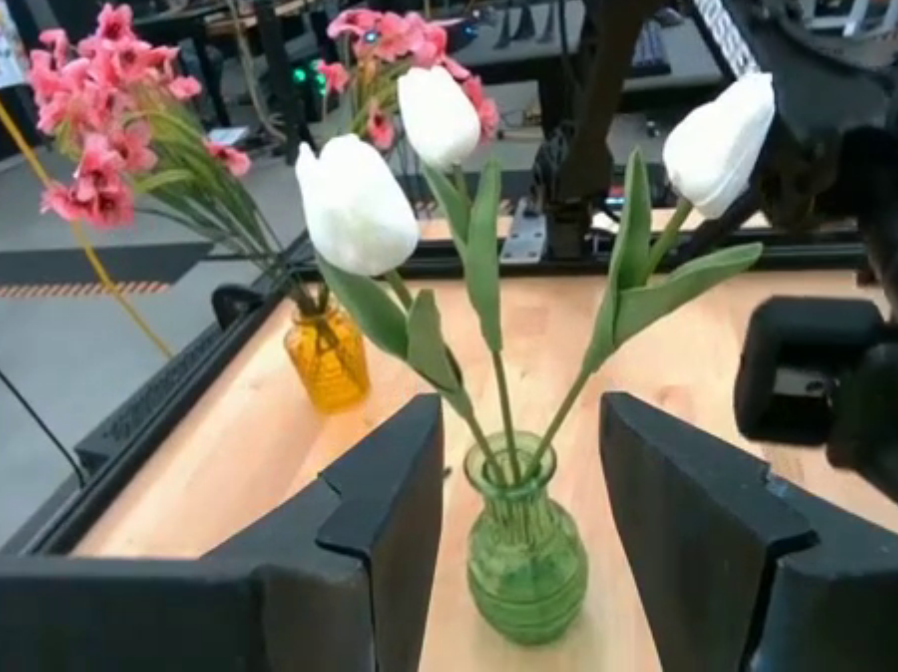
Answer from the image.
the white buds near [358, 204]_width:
32 mm
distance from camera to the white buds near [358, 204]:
201 mm
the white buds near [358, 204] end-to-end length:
46 mm
